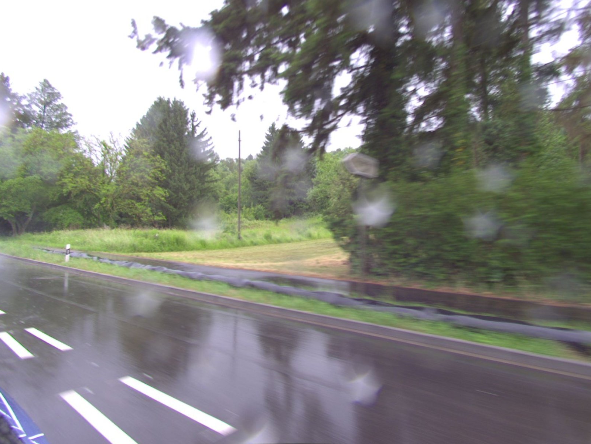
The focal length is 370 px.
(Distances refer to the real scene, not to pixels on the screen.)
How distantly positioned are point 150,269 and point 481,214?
9.76 m

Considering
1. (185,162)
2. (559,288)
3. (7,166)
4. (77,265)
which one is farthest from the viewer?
(185,162)

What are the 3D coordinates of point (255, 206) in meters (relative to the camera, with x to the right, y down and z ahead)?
(-8.64, -3.19, 79.70)

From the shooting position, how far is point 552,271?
296 inches

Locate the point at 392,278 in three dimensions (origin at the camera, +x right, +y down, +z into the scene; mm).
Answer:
(2589, 1467, 9777)

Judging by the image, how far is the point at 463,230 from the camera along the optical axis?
8.28 metres

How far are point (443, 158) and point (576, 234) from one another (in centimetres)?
607

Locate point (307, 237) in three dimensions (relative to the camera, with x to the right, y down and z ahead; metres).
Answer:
(1.51, 1.86, 45.90)

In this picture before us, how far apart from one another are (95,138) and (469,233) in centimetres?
4447

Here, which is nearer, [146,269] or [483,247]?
[483,247]

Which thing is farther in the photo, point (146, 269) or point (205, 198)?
point (205, 198)

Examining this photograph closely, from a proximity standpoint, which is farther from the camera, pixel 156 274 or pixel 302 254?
pixel 302 254

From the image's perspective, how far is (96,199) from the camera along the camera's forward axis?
152 feet

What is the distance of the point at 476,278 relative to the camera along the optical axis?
851 centimetres

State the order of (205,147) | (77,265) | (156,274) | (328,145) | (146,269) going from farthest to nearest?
(205,147) → (77,265) → (328,145) → (146,269) → (156,274)

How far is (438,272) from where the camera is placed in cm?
893

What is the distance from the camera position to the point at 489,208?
8065 mm

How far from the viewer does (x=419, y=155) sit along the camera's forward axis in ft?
41.3

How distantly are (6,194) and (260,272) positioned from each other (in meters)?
42.0

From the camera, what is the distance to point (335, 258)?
861 inches

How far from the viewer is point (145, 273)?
463 inches

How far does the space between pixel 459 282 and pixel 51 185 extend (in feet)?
166

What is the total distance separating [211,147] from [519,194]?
187 feet
